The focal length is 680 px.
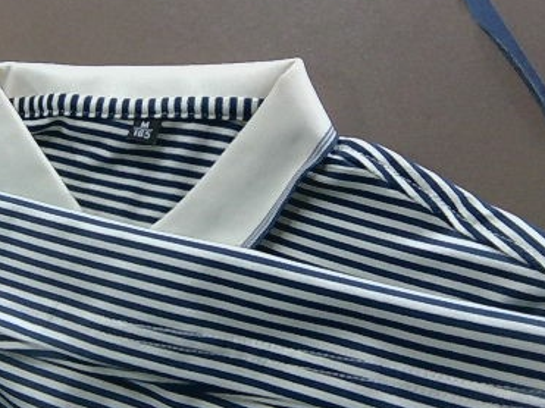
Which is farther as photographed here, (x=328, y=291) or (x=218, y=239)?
(x=218, y=239)

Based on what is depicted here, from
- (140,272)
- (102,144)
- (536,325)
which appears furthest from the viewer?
(102,144)

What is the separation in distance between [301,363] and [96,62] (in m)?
0.19

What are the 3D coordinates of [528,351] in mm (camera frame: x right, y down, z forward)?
(83, 48, 235)

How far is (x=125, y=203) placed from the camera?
30.3cm

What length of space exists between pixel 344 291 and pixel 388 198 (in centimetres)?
4.7

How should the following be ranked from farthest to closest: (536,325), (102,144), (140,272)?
(102,144) > (140,272) > (536,325)

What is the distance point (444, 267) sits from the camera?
10.39 inches

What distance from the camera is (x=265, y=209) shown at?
27.8 cm

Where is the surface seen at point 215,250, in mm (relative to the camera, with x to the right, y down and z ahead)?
(-22, 17, 256)

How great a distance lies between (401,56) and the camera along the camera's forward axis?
1.035 ft

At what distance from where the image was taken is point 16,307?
0.27m

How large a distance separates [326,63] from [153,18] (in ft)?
0.31

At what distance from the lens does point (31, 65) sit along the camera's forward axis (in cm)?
32.4

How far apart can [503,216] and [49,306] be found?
0.18m

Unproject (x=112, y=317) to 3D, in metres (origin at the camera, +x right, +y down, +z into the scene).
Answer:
(-0.061, 0.044, 0.258)

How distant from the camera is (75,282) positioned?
26.4 cm

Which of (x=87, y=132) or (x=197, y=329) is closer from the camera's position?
(x=197, y=329)

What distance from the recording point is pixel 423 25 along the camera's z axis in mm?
317

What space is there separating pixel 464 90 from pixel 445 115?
0.047ft

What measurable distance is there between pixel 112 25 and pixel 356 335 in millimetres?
207

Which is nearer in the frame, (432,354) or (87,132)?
(432,354)

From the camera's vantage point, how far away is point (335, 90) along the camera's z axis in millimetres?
317
